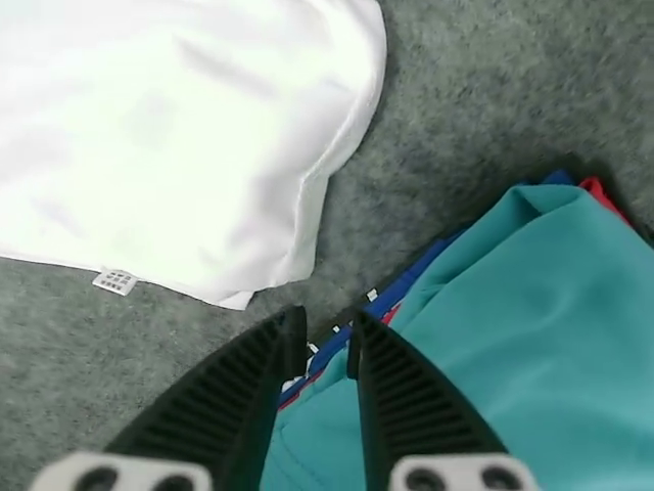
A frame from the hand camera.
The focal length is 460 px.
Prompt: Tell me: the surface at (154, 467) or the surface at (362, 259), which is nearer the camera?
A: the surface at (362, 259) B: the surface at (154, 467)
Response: B

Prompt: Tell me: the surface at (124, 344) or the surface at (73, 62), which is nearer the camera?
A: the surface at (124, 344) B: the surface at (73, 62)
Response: B

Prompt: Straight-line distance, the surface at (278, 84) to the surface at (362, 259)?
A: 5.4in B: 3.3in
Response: B

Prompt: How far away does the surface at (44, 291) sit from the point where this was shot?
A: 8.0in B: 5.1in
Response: A

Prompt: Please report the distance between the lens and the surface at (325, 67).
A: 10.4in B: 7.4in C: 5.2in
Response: B

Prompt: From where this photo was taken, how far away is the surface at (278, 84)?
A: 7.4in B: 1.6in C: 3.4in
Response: A

